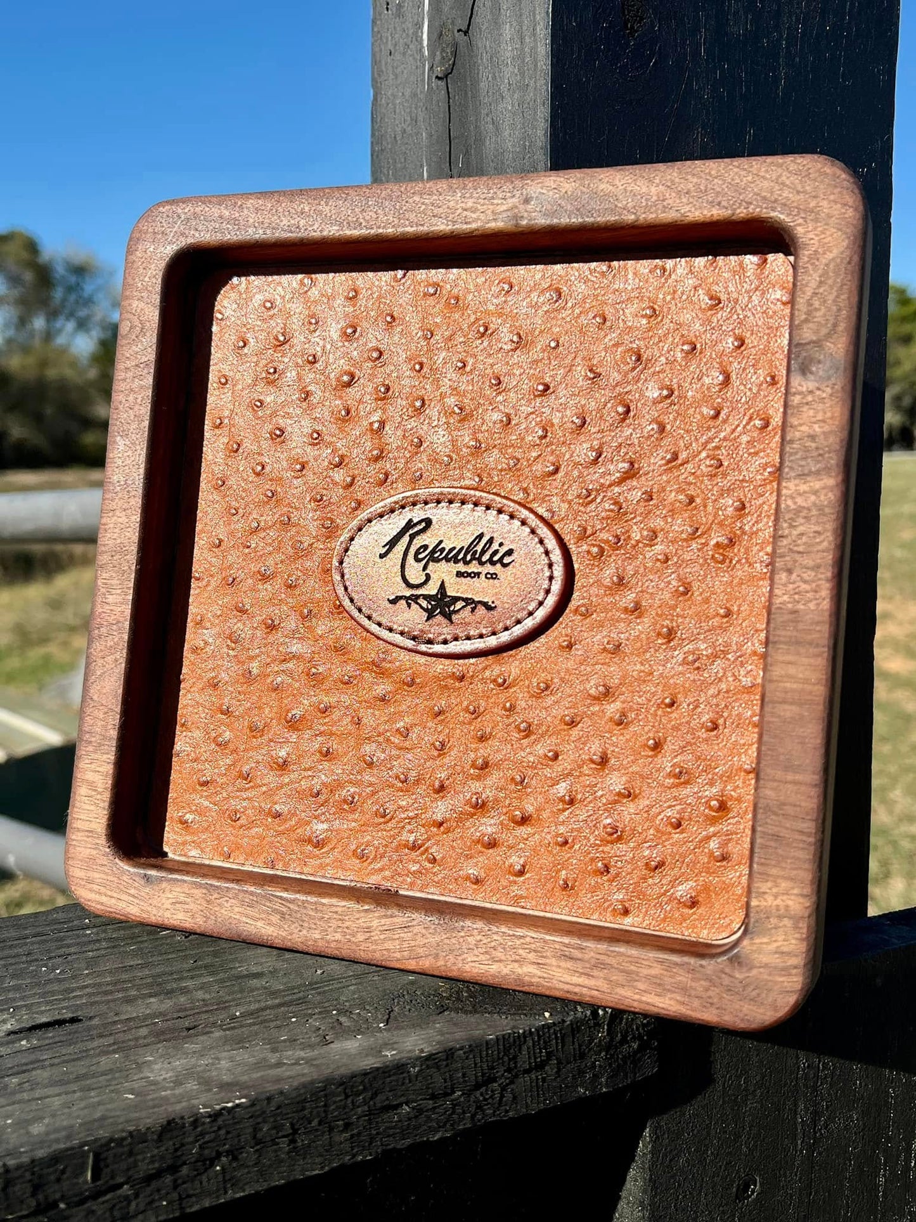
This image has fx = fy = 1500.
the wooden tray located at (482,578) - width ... 9.3 in.
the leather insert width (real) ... 7.4 in.
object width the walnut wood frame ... 9.3 in.
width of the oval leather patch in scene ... 2.7 in.
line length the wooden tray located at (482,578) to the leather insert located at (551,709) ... 1.7 in.
